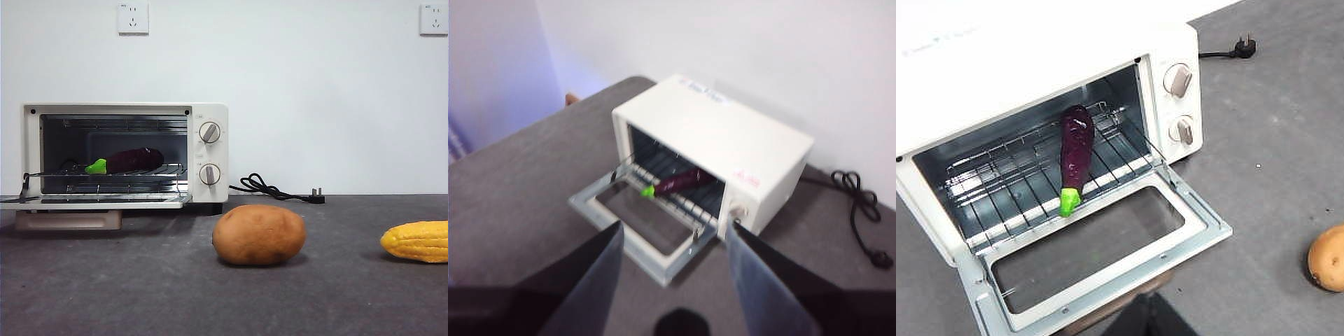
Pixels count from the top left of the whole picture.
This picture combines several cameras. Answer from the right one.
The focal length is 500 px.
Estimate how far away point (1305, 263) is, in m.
0.578
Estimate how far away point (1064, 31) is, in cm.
59.2
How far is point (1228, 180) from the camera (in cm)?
68.0
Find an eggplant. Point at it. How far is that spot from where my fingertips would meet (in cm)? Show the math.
Where the fingertips would meet: pixel (1152, 329), depth: about 12.3 cm
Eggplant: pixel (1076, 154), depth: about 58.1 cm
Forward = object depth - fingertip depth = 58.1 - 12.3 = 45.8 cm
Right of the fingertips: about -8.4 cm
Down from the fingertips: about -9.3 cm
Straight-line distance = sqrt(forward^2 + right^2 + down^2) = sqrt(45.8^2 + (-8.4)^2 + (-9.3)^2) = 47.5 cm
